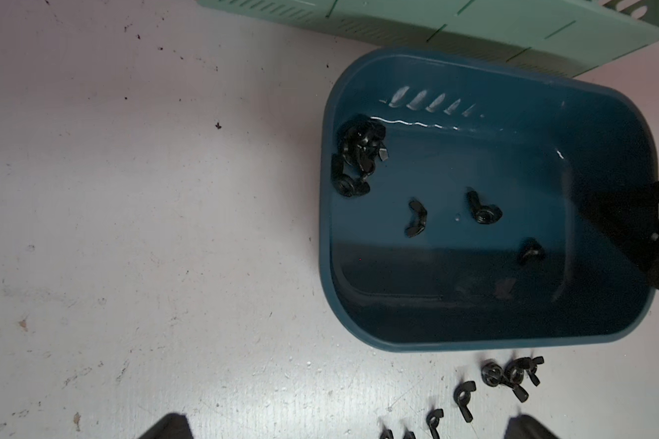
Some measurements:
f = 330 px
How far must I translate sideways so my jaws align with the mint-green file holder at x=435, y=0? Close to 55 millimetres right.
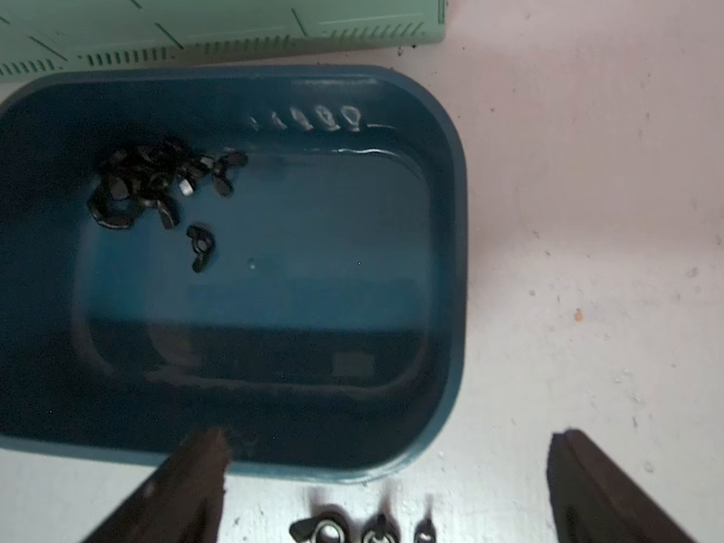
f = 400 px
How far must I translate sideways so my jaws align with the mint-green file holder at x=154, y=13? Close to 138 millimetres left.
